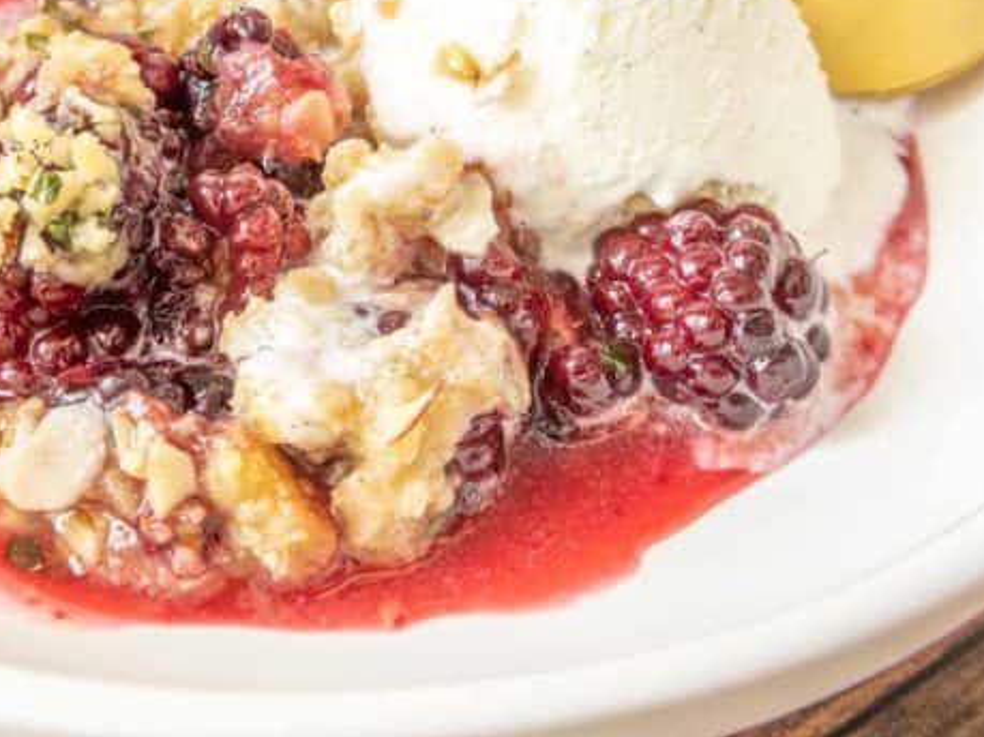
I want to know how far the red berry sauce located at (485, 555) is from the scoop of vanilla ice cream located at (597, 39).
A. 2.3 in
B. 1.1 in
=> A
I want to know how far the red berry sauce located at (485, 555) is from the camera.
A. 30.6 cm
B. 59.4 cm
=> A
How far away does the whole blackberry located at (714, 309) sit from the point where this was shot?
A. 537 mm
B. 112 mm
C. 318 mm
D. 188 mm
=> C
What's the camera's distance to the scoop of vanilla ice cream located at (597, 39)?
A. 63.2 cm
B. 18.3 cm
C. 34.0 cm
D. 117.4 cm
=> C
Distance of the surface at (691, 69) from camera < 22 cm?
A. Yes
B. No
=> B
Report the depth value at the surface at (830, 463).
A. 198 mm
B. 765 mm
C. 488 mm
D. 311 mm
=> D
